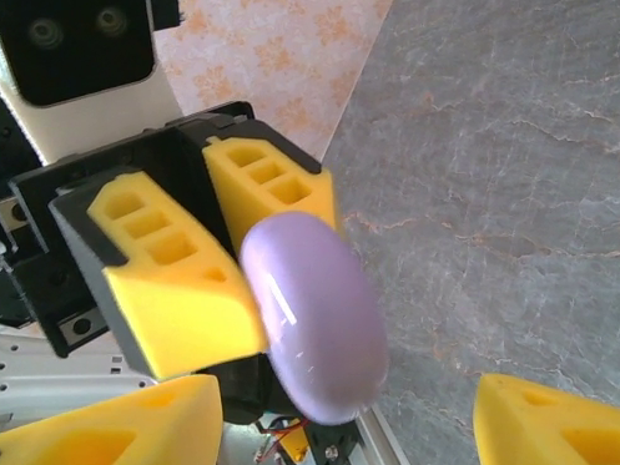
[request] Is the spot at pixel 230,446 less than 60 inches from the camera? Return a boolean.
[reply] True
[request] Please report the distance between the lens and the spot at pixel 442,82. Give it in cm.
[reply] 47.9
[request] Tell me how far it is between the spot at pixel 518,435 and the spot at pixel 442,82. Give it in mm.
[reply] 459
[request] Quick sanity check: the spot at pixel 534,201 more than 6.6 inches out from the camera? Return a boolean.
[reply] True
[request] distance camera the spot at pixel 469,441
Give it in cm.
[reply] 35.5
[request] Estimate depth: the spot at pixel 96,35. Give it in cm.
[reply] 14.2
